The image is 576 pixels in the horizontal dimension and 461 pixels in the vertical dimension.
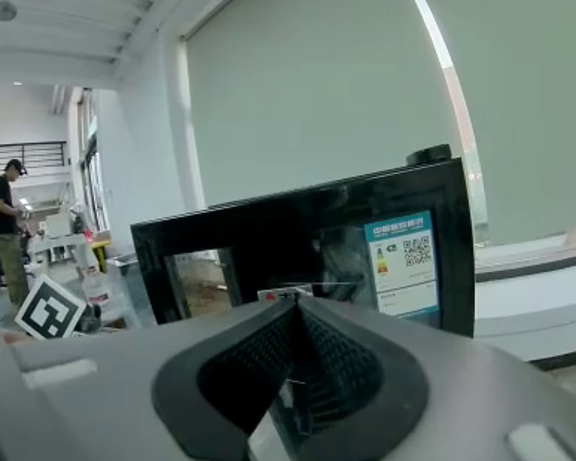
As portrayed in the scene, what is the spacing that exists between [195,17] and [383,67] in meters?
1.57

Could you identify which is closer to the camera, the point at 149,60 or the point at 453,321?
the point at 453,321

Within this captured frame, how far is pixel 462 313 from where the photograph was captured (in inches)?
8.15

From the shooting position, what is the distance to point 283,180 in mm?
1301

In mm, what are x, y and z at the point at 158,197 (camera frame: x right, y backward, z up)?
(-1102, -1764, 254)

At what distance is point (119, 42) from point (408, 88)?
8.658 ft

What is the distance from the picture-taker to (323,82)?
1003 mm

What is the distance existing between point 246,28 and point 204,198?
4.235 feet

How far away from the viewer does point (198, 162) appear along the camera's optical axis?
1.67 m

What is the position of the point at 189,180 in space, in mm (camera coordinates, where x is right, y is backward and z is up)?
(-748, -1607, 359)

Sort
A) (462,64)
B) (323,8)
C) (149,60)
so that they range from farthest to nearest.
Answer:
1. (149,60)
2. (323,8)
3. (462,64)

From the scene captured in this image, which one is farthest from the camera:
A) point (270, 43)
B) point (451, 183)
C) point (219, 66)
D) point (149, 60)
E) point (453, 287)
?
point (149, 60)

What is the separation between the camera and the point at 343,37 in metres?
0.87

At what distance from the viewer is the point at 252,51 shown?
3.806 ft

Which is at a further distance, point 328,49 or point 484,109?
point 328,49

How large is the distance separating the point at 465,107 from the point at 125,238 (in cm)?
331.0

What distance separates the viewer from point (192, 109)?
156.7 centimetres

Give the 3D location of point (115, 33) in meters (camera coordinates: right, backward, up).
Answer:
(-1.693, -1.326, 1.761)

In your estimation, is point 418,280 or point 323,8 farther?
point 323,8

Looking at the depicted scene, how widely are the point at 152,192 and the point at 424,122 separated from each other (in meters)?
2.06

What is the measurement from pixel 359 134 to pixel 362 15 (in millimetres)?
638

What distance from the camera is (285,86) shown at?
1122 mm

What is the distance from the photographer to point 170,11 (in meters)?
1.17
